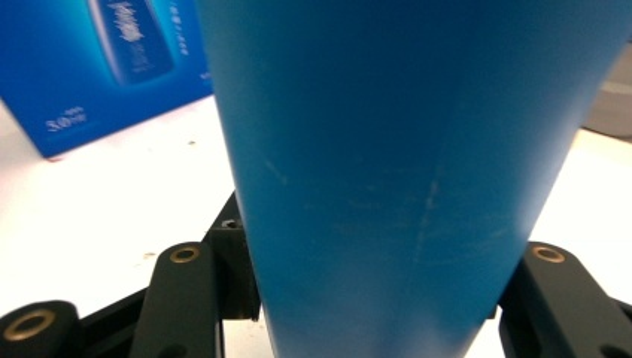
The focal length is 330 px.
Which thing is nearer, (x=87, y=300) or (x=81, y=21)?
(x=87, y=300)

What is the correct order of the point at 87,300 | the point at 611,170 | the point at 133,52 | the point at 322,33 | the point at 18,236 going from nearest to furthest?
the point at 322,33 → the point at 87,300 → the point at 18,236 → the point at 611,170 → the point at 133,52

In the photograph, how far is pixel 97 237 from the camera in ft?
0.812

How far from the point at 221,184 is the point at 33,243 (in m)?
0.145

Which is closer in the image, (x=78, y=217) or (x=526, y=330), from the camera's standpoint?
(x=526, y=330)

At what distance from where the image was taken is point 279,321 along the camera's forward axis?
73mm

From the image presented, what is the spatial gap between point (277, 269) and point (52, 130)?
14.55 inches

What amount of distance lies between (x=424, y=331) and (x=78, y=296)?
0.765ft

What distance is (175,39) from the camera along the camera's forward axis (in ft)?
1.193

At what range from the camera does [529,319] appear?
0.062m

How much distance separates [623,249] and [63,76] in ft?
1.592

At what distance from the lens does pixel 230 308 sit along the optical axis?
0.267 feet

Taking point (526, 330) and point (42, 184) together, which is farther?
point (42, 184)

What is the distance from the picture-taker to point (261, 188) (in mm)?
51

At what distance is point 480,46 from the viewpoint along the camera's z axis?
3.3 centimetres

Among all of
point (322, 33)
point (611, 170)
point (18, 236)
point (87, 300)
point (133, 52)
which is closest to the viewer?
point (322, 33)

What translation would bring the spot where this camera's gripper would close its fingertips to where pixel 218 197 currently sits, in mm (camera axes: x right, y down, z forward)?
(-92, 10, 166)

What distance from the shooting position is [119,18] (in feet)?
1.044

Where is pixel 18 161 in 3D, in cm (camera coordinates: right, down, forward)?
(-30.3, -1.7, 32.8)

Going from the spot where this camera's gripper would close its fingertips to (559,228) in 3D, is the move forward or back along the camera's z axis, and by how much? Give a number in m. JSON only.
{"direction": "forward", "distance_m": 0.127}

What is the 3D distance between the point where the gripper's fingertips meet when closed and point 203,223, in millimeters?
175

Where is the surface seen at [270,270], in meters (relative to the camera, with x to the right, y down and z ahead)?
(-0.009, 0.018, 0.063)

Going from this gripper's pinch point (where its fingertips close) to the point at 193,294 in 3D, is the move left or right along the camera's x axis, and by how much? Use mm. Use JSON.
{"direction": "left", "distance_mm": 32}

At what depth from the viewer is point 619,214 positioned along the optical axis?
249mm

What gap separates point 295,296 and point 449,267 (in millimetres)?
29

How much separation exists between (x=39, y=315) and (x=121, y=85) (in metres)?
0.356

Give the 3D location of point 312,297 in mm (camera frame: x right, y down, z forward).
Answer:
(-1, 23, 62)
